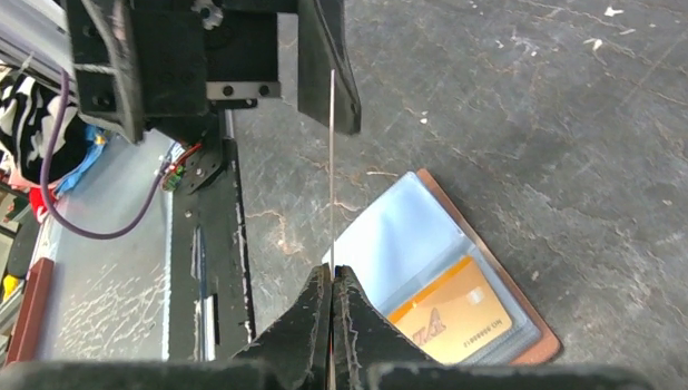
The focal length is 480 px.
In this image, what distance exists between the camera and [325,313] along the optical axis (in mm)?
100

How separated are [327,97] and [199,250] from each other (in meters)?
0.347

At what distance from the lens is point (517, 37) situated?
0.364m

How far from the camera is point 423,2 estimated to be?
460 millimetres

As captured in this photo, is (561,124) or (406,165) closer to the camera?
(561,124)

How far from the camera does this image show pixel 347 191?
1.344 ft

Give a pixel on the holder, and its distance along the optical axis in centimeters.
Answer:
(448, 286), 28.7 centimeters

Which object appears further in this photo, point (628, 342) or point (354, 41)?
point (354, 41)

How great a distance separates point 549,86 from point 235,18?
0.206 m

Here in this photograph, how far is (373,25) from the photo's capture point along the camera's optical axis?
1.641ft

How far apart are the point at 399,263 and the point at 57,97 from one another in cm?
80.5

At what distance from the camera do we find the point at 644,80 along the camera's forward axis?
11.19 inches

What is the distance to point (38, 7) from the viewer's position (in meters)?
0.761

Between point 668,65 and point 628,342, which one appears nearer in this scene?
point 628,342

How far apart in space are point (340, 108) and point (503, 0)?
0.821 feet

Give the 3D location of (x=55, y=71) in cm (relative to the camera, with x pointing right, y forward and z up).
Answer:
(-48.6, 81.1, 20.6)

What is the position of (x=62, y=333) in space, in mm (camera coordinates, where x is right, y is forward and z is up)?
(-398, 662, -196)

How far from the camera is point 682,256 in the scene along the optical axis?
9.02 inches
